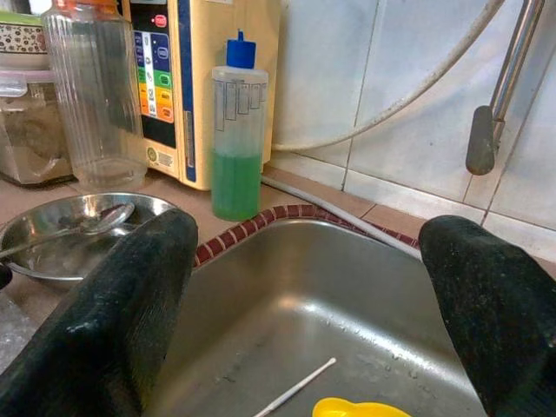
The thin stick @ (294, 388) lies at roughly 39.2 centimetres from the camera.
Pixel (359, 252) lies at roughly 43.5 centimetres from the camera.
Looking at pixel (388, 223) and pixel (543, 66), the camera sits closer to pixel (543, 66).
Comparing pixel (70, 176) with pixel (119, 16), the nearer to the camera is pixel (119, 16).
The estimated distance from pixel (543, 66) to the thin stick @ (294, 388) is 43.2 centimetres.
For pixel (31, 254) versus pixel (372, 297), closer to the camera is pixel (31, 254).
